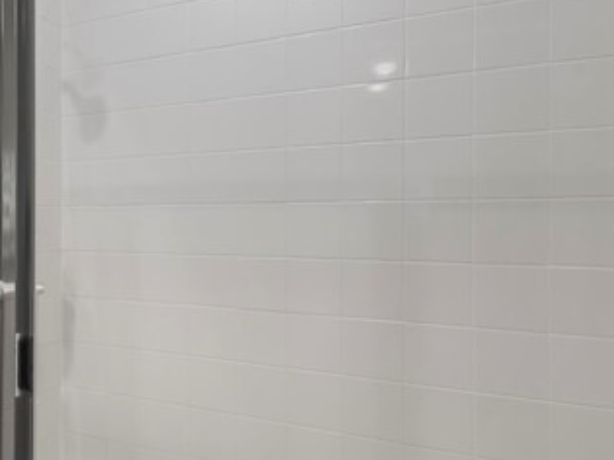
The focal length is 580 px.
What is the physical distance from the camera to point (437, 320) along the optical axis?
4.73 feet

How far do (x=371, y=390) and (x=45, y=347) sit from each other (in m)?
0.98

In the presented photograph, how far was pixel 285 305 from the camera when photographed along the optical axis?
1542 millimetres

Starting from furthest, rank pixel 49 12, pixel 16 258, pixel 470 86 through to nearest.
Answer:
pixel 49 12 → pixel 470 86 → pixel 16 258

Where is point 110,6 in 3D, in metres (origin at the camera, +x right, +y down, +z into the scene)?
(-0.60, -0.69, 1.68)

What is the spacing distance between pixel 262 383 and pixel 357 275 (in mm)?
393

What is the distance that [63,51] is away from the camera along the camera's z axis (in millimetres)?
1714

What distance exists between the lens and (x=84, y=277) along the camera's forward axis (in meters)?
1.70

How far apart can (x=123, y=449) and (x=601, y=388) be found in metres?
1.25

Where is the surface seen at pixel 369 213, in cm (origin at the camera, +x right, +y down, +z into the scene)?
(14, -4, 148)

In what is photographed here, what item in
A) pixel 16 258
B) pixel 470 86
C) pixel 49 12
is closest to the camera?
pixel 16 258

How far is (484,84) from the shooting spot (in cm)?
140

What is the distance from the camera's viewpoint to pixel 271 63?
5.04 feet

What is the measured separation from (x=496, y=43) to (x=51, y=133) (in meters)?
1.24

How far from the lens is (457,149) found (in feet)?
4.66

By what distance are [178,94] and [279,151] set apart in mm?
351

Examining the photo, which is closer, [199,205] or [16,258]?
[16,258]

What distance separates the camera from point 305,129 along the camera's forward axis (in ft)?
4.98

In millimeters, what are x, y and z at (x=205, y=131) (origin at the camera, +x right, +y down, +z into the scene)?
(-289, -277, 1593)

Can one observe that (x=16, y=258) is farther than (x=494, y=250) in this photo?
No

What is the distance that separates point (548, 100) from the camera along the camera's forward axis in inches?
53.9

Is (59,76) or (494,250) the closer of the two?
(494,250)

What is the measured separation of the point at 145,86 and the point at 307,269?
0.72 meters
